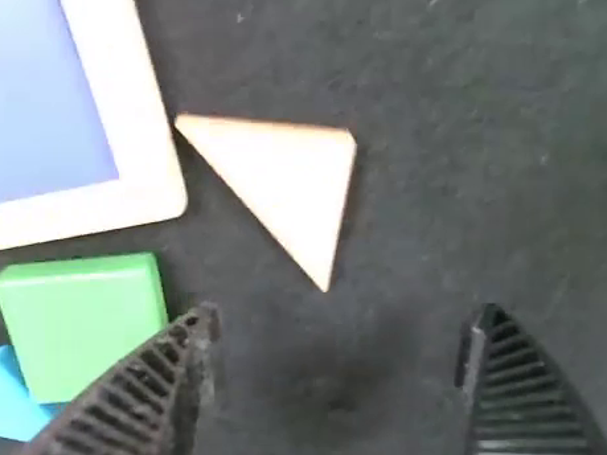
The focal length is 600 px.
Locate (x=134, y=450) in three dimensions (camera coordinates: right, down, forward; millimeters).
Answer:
(-25, 33, 87)

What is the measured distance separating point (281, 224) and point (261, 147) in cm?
1.7

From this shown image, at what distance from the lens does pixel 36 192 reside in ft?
0.406

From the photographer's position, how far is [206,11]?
0.116m

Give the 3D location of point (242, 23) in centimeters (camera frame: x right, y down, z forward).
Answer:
(-1.2, -4.0, 11.8)

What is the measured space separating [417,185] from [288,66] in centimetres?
3.9

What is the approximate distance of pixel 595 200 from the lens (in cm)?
14.1

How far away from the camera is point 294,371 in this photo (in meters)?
0.157

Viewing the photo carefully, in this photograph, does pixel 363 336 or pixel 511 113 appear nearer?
pixel 511 113

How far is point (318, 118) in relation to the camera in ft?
0.419

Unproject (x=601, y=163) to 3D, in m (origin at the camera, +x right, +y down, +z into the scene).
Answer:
(0.065, -0.014, 0.137)

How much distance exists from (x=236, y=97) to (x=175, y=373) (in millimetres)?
57

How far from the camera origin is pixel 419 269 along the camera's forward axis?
146 mm

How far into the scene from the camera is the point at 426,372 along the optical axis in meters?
0.160

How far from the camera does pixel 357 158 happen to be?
0.434ft

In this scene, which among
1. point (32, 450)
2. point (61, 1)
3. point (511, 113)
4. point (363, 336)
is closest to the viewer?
point (32, 450)

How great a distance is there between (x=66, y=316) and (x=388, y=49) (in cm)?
9.1

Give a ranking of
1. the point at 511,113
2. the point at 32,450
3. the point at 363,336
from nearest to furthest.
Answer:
the point at 32,450 < the point at 511,113 < the point at 363,336

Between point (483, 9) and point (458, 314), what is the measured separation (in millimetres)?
71

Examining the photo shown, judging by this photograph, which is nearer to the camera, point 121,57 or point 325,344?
point 121,57

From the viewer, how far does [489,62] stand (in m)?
0.126

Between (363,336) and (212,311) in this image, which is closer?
(212,311)

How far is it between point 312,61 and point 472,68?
0.033 meters
